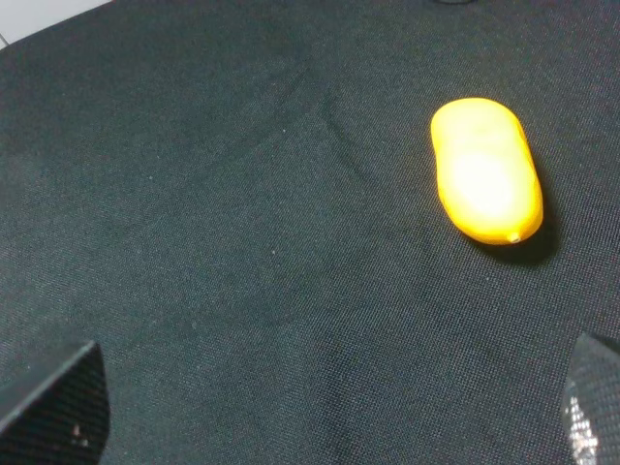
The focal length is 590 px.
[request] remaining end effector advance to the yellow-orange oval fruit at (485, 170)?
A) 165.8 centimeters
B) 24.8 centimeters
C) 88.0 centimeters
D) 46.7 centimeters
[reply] B
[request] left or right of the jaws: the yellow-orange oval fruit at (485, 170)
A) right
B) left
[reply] A
